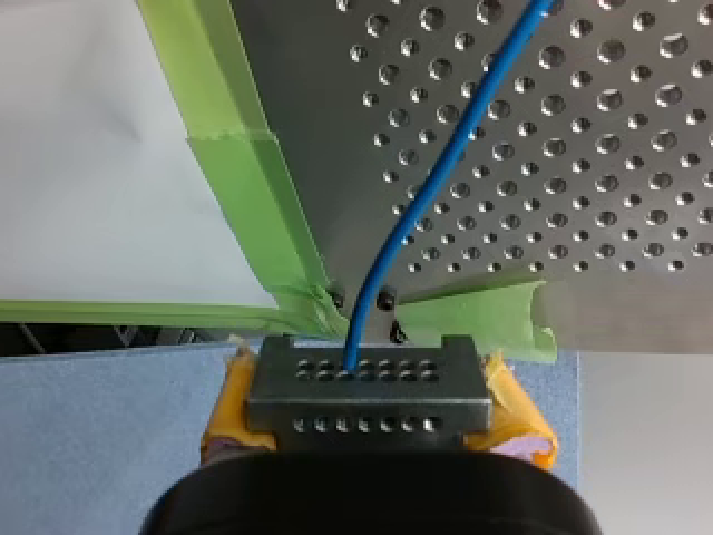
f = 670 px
A string stretched from pixel column 580, row 228 to pixel column 163, row 92 would measure 196 millimeters.
The camera sees pixel column 299, row 114 at a depth of 291 millimeters.
The camera sees pixel column 698, row 168 at a depth of 269 millimeters.
A straight line from pixel column 411, row 110 to pixel column 698, row 168 would be 116 millimeters long.
The depth of pixel column 607, row 197 is 289 millimeters.
Pixel column 362, row 67 sits 268 millimeters from the camera.
